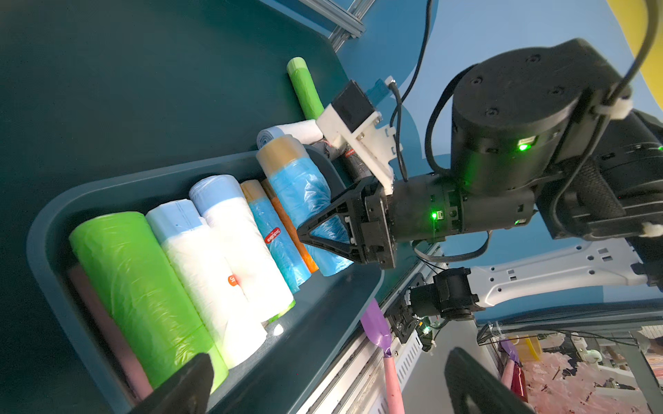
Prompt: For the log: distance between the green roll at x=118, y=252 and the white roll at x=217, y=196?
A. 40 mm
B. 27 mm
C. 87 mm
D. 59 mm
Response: C

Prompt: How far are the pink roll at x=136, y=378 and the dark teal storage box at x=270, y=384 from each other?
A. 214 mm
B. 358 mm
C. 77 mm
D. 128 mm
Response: D

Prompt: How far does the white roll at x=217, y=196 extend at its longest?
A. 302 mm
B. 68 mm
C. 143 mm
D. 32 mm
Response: C

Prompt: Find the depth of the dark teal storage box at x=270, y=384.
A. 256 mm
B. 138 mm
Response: A

